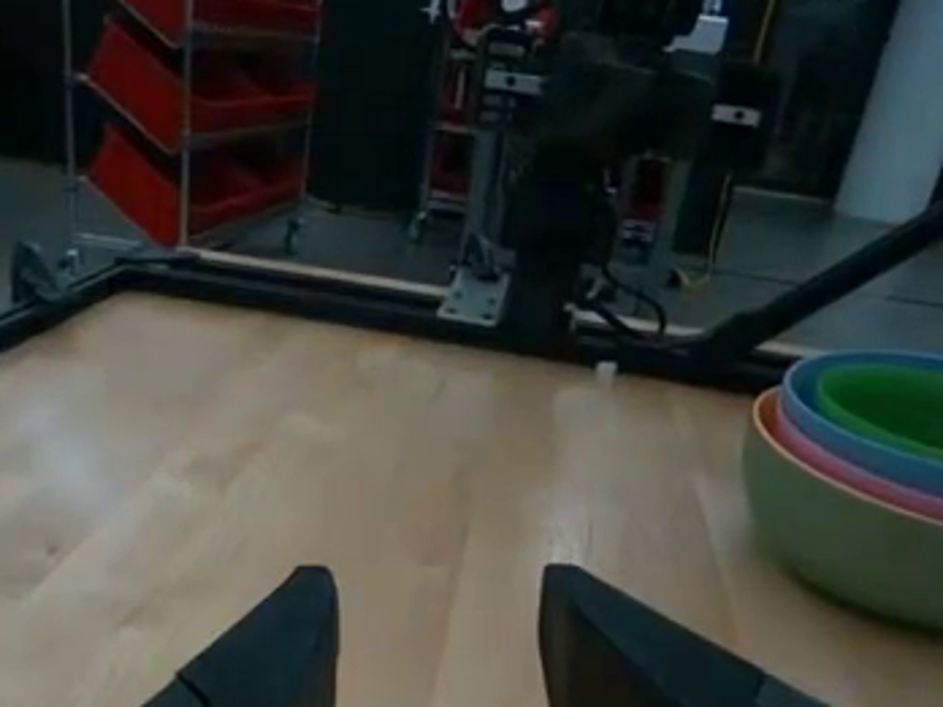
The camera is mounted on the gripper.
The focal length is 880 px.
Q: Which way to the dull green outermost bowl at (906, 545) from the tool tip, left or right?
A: Right.
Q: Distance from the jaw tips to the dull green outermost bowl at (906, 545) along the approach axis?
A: 25.9 cm.
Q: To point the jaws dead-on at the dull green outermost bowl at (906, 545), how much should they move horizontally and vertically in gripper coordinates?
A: 23.1 cm right, then 11.7 cm down.
